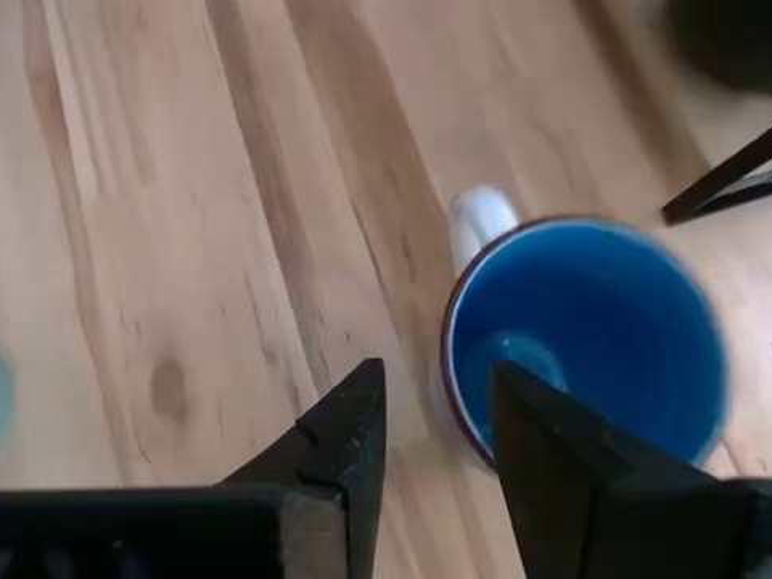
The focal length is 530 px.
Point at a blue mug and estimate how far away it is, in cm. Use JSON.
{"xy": [584, 344], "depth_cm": 22.3}
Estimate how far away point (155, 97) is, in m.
0.286
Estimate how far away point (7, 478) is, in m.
0.232
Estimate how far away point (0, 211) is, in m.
0.265
